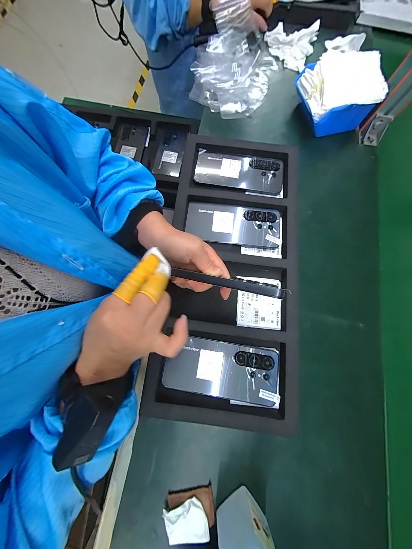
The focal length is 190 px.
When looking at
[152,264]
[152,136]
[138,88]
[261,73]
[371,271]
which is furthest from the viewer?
[138,88]

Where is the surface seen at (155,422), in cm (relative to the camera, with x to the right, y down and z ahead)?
(-7.5, 22.1, 28.0)

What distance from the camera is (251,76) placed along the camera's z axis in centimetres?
43.9

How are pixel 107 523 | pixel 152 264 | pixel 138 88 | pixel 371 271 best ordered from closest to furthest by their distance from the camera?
pixel 152 264
pixel 107 523
pixel 371 271
pixel 138 88

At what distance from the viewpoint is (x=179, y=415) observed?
0.843ft

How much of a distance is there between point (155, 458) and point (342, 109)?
67.3 cm

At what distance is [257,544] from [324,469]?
0.140 meters

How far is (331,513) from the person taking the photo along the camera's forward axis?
0.268 meters

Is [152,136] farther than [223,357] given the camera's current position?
Yes

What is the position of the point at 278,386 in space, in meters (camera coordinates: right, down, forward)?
(0.107, 0.165, 0.276)

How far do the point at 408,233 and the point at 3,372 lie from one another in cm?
173.5

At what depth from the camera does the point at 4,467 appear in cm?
16.5

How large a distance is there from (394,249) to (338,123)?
1.235 metres

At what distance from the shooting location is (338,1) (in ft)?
1.601

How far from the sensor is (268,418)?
0.848 ft

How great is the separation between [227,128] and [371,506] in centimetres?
69.1

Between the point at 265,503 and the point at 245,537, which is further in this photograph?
the point at 265,503

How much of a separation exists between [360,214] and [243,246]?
0.253 meters

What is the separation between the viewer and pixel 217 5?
1.359ft

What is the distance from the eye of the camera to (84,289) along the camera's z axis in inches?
8.21

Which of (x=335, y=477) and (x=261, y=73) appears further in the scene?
(x=261, y=73)

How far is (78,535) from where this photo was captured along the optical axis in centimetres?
42.1

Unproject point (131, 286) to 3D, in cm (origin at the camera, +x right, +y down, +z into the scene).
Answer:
(-7.5, 1.2, 18.8)
